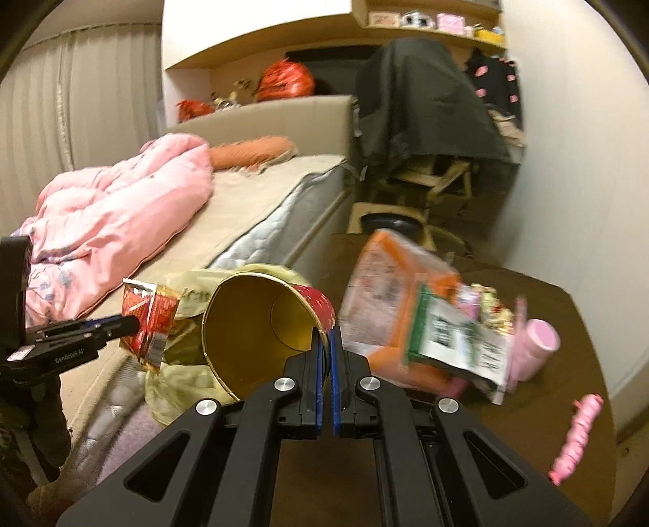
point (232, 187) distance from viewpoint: 82.4 centimetres
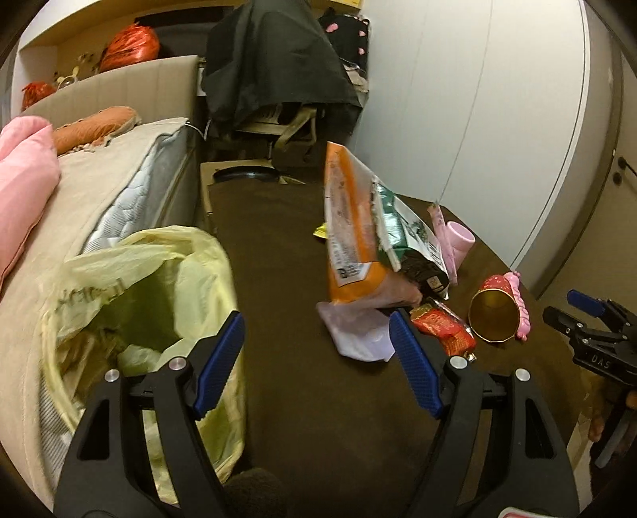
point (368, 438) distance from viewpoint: 13.7 centimetres
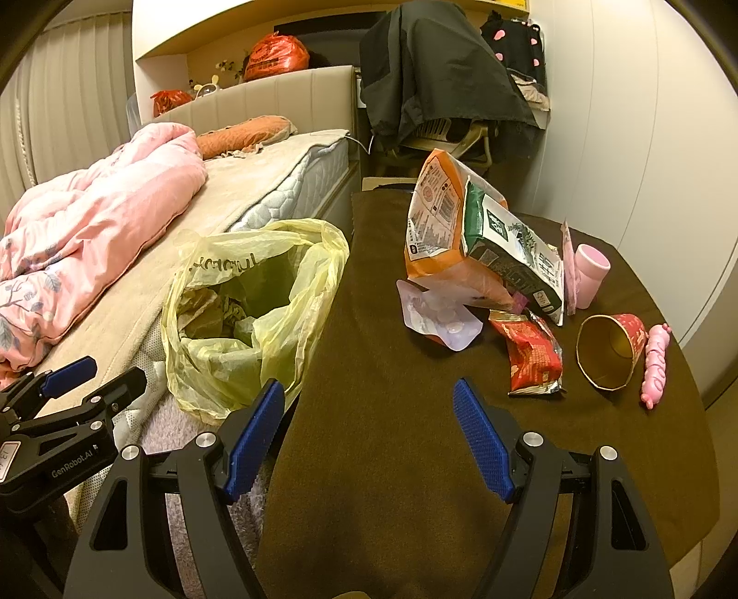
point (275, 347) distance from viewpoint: 24.4 centimetres
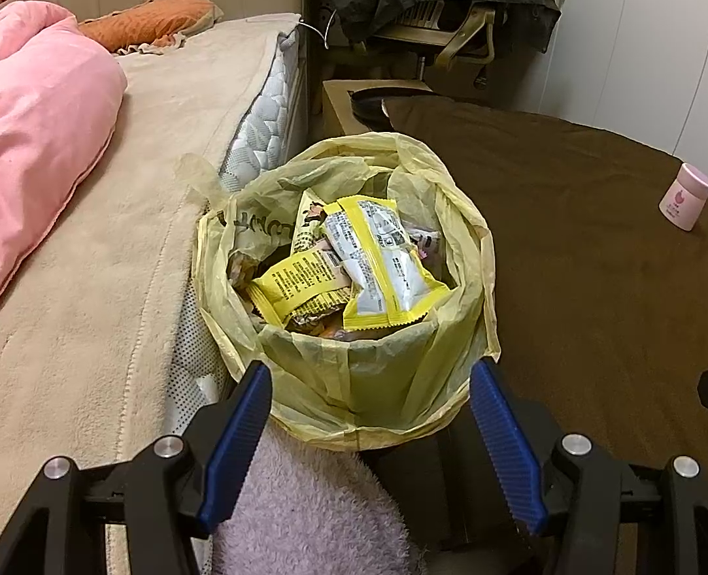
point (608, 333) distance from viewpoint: 23.4 centimetres
